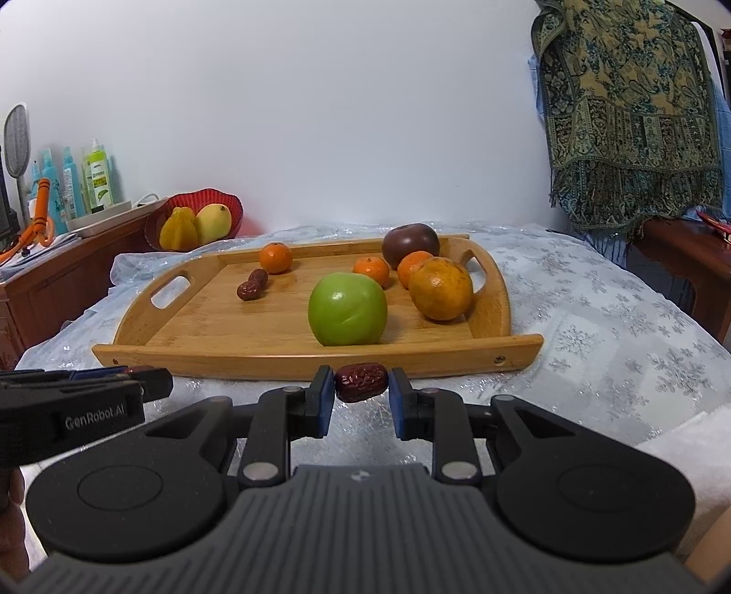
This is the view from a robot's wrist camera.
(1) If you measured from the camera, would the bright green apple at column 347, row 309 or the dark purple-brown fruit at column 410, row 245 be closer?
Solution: The bright green apple
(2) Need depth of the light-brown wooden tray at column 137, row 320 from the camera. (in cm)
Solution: 29.2 centimeters
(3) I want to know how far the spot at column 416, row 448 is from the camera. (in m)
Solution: 0.181 meters
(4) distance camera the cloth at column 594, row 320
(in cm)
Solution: 26.6 centimeters
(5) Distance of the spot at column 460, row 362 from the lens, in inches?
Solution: 8.6 inches
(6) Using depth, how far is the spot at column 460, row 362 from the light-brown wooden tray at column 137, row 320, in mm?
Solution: 304 millimeters
